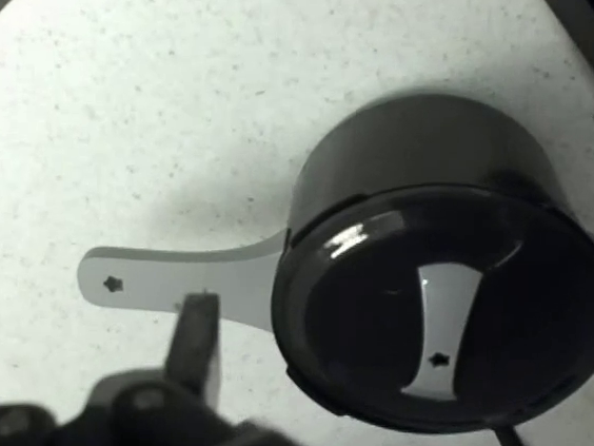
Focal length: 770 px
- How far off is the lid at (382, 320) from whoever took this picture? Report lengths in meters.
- roughly 0.252 m
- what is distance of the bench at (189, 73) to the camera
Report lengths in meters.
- roughly 0.307 m
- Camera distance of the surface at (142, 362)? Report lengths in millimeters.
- roughly 402 mm
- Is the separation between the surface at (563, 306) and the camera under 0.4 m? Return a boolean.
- true
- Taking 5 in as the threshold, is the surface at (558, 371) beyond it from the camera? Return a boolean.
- true
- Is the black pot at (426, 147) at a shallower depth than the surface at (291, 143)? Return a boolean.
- true
